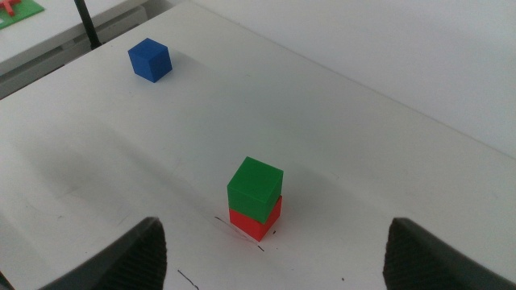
How far into the scene is the green cube seen at (x=256, y=180), counting from the camera? A rough figure will do.
Answer:
42 cm or so.
hand lined up w/ the green cube seen at (x=256, y=180) to within 4.4 cm? Reply YES or NO.
Answer:
NO
